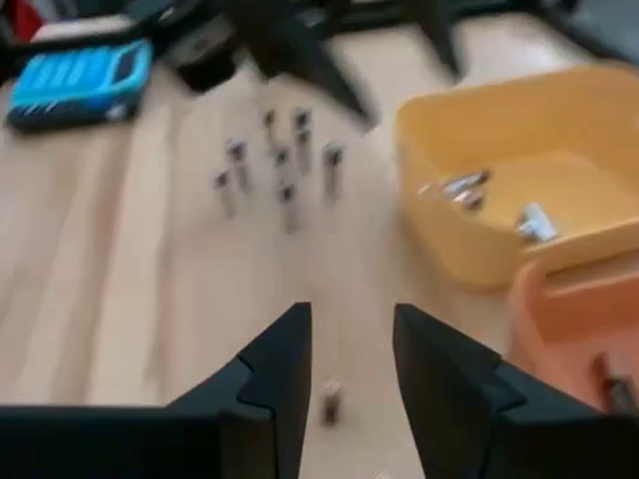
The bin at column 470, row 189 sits 27.8 cm from the gripper's fingertips.
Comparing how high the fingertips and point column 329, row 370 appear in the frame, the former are higher.
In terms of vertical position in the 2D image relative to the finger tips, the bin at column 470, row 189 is further up.
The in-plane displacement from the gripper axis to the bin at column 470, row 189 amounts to 11.8 cm to the right and 2.9 cm down.
